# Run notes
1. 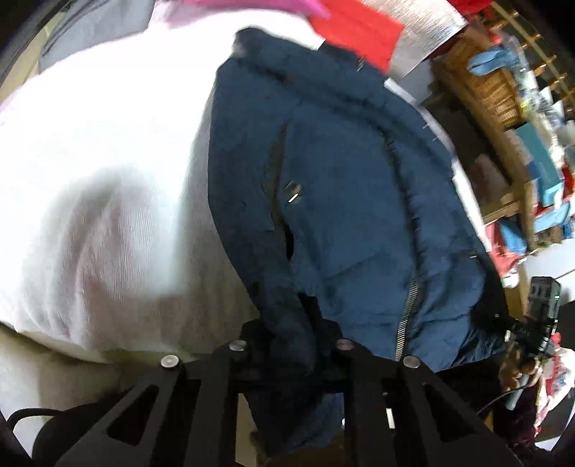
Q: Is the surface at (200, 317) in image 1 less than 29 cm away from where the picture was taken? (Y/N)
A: Y
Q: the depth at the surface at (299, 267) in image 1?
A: roughly 15.9 cm
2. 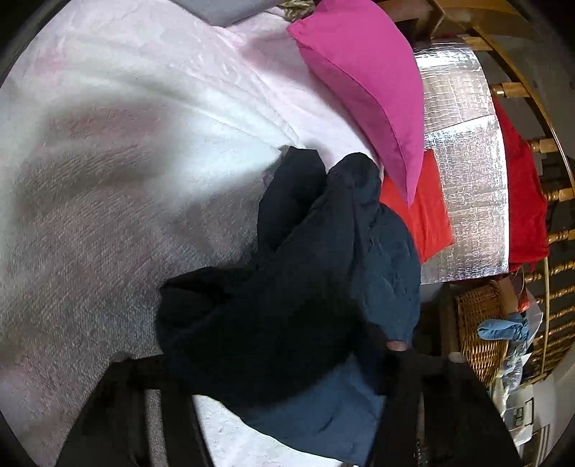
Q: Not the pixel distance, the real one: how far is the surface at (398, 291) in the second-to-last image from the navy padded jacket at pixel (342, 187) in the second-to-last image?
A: roughly 11.5 cm
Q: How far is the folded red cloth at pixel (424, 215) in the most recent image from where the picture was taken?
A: roughly 66.0 cm
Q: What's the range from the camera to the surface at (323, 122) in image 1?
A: roughly 21.8 cm
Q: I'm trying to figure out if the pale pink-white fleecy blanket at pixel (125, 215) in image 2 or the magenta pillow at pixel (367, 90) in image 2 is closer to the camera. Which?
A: the pale pink-white fleecy blanket
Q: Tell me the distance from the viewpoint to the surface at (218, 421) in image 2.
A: roughly 9.7 cm
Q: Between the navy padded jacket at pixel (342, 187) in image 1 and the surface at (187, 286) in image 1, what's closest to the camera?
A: the surface at (187, 286) in image 1
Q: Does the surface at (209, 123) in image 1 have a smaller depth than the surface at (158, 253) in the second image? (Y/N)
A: N
